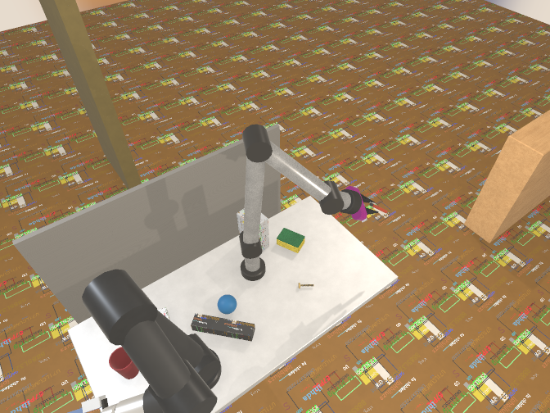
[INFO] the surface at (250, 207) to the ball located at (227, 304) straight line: 0.35 metres.
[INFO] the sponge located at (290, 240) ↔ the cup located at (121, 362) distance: 0.68 metres.
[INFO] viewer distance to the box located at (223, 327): 1.29 metres.
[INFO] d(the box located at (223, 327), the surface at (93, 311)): 0.58 metres.
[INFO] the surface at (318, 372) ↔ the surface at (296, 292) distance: 0.69 metres.
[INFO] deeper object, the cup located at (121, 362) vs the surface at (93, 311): The cup located at (121, 362).
